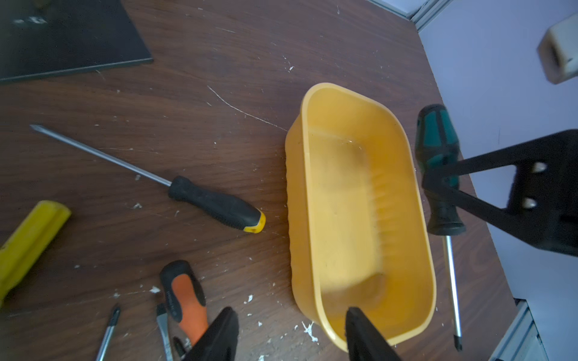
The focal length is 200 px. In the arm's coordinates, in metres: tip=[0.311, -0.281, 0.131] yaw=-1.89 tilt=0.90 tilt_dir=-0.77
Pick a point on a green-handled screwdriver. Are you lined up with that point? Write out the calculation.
Green-handled screwdriver: pixel (436, 138)
Spot straight below the gripper: (231, 287)
Offset right in the image ≈ 0.135 m
Offset up in the image ≈ 0.115 m
Image right, in the arm's axes = (cos(yaw), sin(yaw)) = (cos(-1.89), sin(-1.89)) = (-0.314, -0.949)
Image up, in the arm's axes = (-sin(yaw), cos(yaw)) = (0.949, -0.314)
Move = offset right × image right + offset up × image up = 0.135 × (-0.314, -0.949) + 0.115 × (0.949, -0.314) = (0.067, -0.164) m
Goal = tip + move = (0.311, -0.281) + (0.067, -0.164) = (0.378, -0.445) m
Distance to move = √(0.067² + (-0.164)²) = 0.177 m
Lined up (within 0.02 m)? 0.177 ≥ 0.02, so no
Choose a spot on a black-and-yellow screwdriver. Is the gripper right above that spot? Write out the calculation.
Black-and-yellow screwdriver: pixel (229, 209)
Spot straight below the gripper: (231, 287)
Offset right in the image ≈ -0.013 m
Offset up in the image ≈ 0.062 m
Image right, in the arm's axes = (cos(yaw), sin(yaw)) = (cos(-1.89), sin(-1.89)) = (-0.314, -0.949)
Image up, in the arm's axes = (-sin(yaw), cos(yaw)) = (0.949, -0.314)
Move = offset right × image right + offset up × image up = -0.013 × (-0.314, -0.949) + 0.062 × (0.949, -0.314) = (0.063, -0.007) m
Goal = tip + move = (0.311, -0.281) + (0.063, -0.007) = (0.374, -0.288) m
Distance to move = √(0.063² + (-0.007)²) = 0.063 m
Lined up (within 0.02 m)? 0.063 ≥ 0.02, so no
